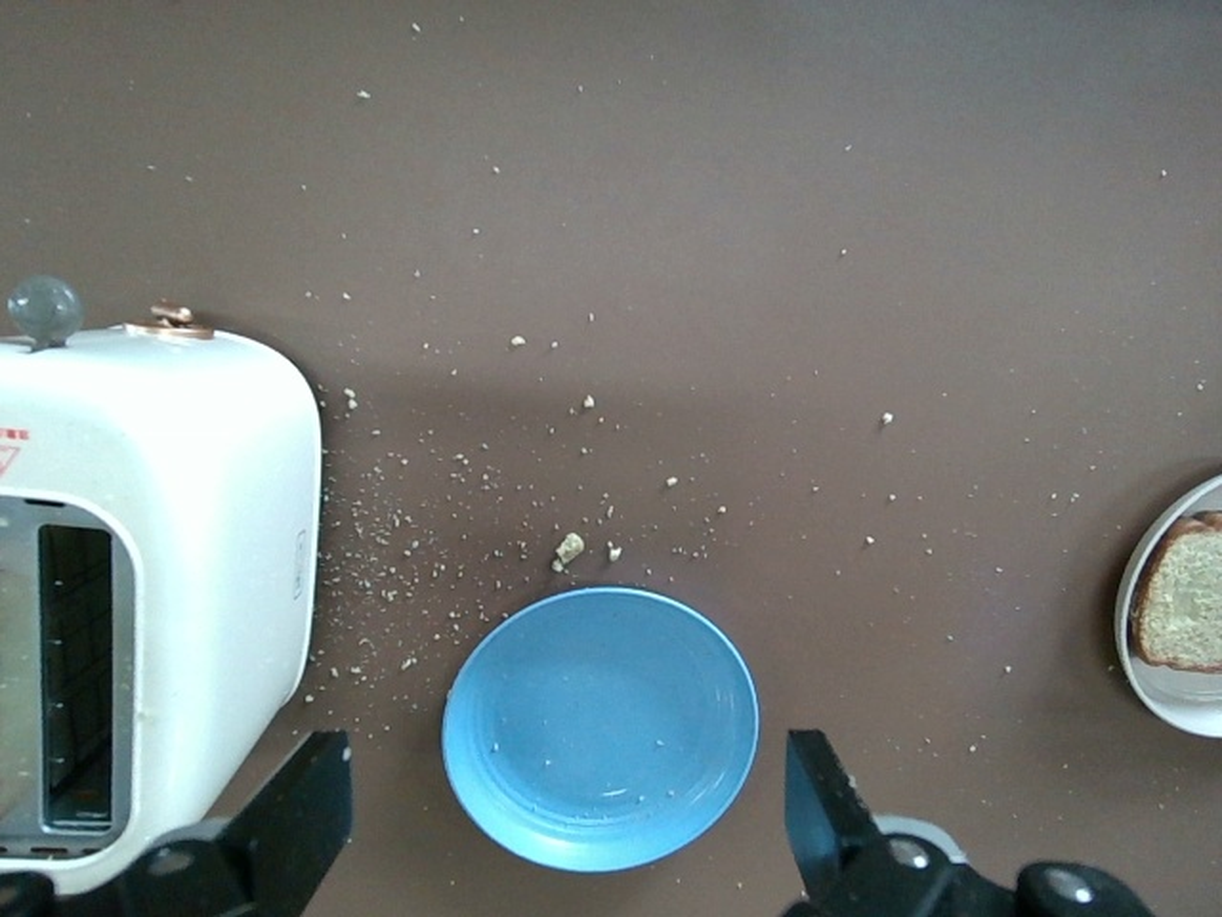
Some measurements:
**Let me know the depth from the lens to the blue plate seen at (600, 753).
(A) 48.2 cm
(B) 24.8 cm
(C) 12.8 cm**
(A)

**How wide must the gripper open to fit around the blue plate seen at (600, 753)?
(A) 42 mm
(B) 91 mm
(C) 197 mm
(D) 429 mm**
(C)

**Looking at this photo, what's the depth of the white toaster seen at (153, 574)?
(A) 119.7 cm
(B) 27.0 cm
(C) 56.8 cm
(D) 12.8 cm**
(B)

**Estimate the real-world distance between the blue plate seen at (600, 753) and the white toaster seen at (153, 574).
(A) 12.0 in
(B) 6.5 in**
(A)

